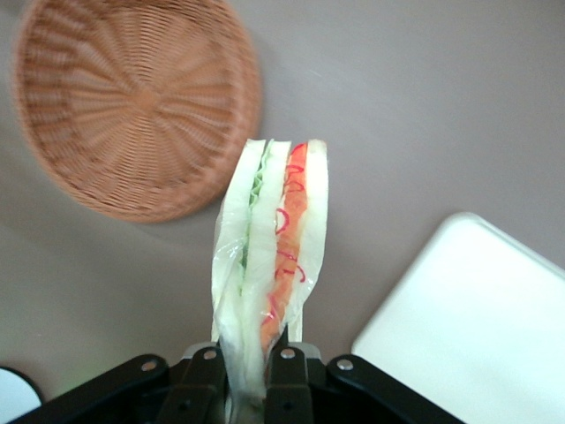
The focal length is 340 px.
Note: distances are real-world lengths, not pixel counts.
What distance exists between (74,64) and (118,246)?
244 millimetres

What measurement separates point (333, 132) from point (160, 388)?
14.85 inches

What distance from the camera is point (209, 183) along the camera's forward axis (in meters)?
0.414

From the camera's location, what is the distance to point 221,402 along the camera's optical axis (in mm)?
104

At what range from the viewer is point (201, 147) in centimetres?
43.4

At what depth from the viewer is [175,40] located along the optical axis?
1.343 ft

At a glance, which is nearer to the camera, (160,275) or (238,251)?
(238,251)

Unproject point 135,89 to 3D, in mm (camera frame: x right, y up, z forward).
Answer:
(-188, 160, 429)

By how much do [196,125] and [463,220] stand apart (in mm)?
362

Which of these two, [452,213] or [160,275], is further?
[160,275]

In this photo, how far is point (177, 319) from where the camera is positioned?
1.652 feet

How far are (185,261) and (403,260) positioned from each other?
0.301 meters

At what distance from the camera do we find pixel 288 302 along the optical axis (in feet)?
0.430

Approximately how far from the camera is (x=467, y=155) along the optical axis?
1.396 ft

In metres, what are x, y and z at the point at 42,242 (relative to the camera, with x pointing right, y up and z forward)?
(-0.353, -0.038, 0.495)

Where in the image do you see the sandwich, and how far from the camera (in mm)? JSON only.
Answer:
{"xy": [270, 260], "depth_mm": 138}

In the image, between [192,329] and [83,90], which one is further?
[192,329]

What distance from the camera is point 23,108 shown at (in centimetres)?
40.6
